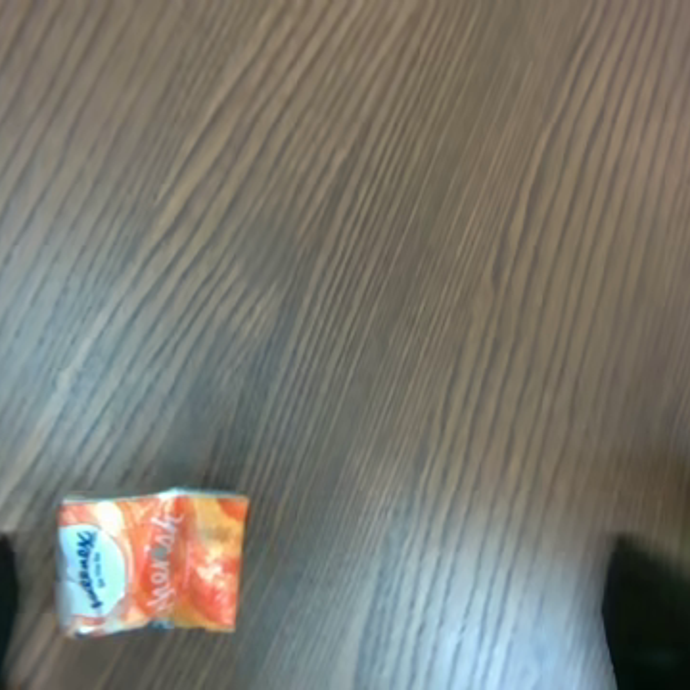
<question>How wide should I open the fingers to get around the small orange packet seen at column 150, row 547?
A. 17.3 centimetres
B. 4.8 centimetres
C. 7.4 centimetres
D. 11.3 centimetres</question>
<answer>B</answer>
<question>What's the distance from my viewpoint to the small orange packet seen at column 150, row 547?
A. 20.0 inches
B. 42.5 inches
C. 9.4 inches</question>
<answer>C</answer>
